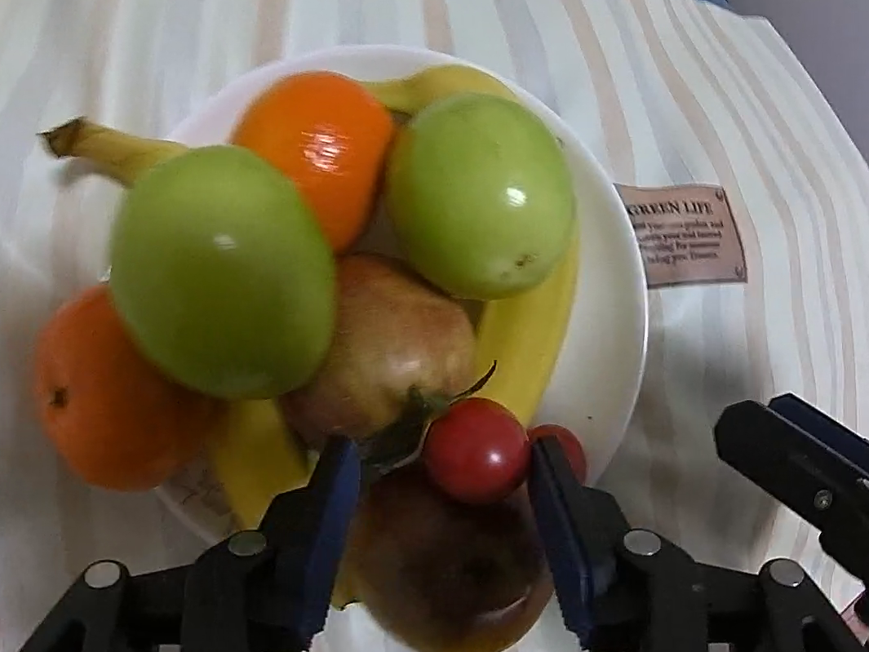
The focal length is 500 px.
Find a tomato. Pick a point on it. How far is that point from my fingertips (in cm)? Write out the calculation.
Where the fingertips would meet: pixel (436, 447), depth: about 13.1 cm
Tomato: pixel (476, 450), depth: about 10.5 cm
Ahead = object depth - fingertip depth = 10.5 - 13.1 = -2.6 cm
Right of the fingertips: about 0.9 cm
Down from the fingertips: about -0.6 cm
Total distance = sqrt(ahead^2 + right^2 + down^2) = sqrt((-2.6)^2 + 0.9^2 + (-0.6)^2) = 2.8 cm
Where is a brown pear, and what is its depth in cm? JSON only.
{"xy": [454, 578], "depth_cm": 10.7}
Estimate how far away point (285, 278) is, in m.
0.096
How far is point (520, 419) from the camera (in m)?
0.168
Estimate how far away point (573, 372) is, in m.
0.182
